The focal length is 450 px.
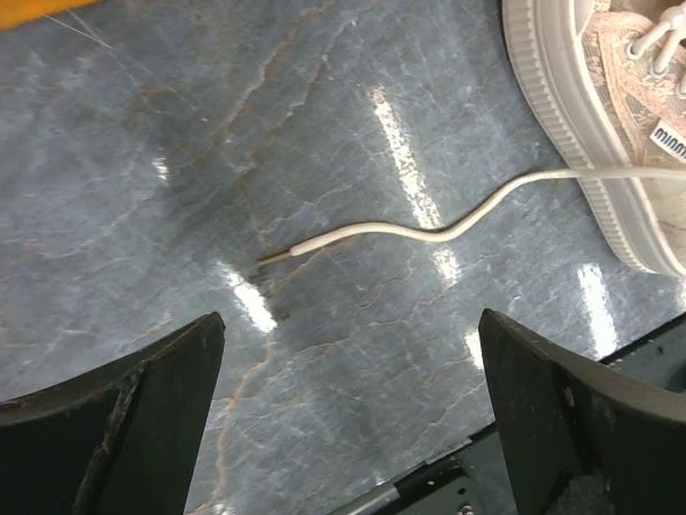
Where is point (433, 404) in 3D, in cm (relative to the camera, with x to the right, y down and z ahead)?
(6.3, 10.3, 31.0)

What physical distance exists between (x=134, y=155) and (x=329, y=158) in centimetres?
9.7

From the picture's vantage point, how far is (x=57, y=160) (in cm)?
21.2

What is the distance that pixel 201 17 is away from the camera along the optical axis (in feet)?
0.684

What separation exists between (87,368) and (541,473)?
0.236m

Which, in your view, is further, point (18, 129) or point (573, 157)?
point (573, 157)

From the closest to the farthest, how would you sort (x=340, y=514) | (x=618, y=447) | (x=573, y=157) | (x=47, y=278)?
(x=618, y=447)
(x=47, y=278)
(x=573, y=157)
(x=340, y=514)

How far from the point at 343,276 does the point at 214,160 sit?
0.315ft

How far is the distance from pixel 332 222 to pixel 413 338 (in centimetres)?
9.6

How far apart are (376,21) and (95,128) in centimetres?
14.6

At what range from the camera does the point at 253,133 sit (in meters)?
0.229

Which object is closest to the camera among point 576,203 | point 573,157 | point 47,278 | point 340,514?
point 47,278

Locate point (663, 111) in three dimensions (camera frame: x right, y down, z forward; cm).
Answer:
(15.8, -7.2, 21.4)

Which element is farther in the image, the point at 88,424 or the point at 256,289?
the point at 256,289

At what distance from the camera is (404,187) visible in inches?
10.10

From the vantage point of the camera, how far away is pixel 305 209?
247mm

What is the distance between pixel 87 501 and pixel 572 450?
88 mm

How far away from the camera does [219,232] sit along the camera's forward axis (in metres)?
0.240

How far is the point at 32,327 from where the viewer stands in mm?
232

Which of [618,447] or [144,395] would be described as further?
[144,395]

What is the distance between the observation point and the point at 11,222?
216mm

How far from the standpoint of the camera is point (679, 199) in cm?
23.0

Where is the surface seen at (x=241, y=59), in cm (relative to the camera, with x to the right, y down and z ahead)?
(-4.9, -9.5, 21.8)
